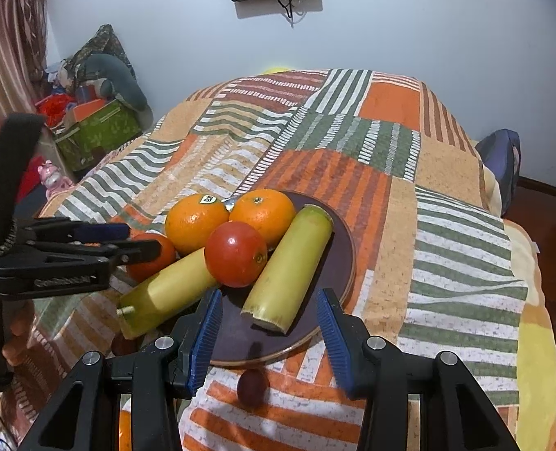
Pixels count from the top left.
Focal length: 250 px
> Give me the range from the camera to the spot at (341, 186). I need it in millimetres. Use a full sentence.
The distance between the lens and the spot at (341, 186) is 301 millimetres.
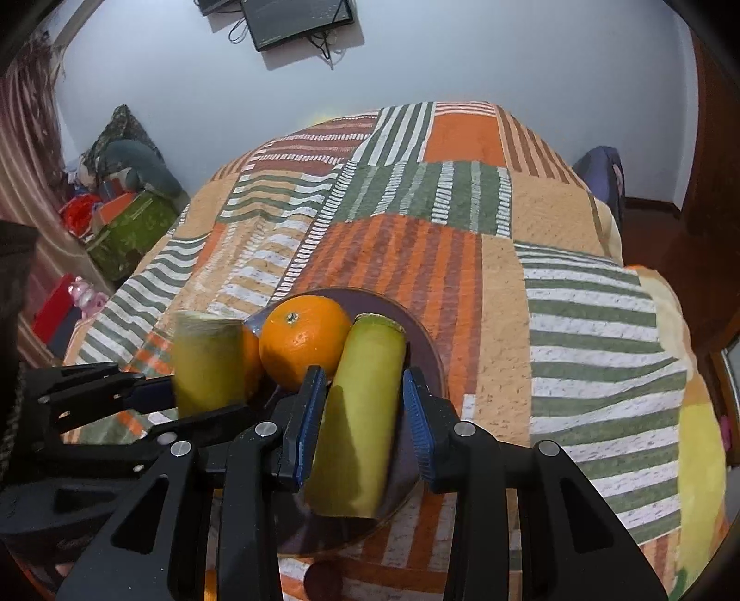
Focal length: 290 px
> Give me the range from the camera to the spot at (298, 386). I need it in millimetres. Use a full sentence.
The distance between the lens and the spot at (298, 386) is 166 millimetres.
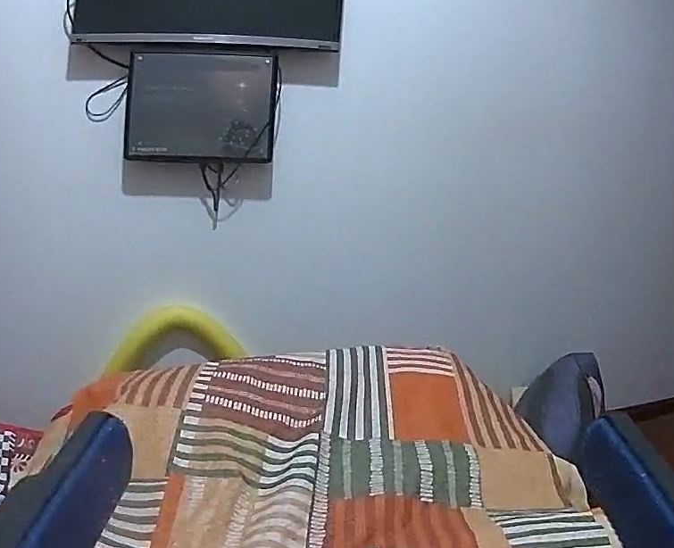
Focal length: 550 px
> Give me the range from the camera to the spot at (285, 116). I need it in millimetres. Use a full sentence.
The distance between the lens and the spot at (285, 116) is 1438 millimetres.
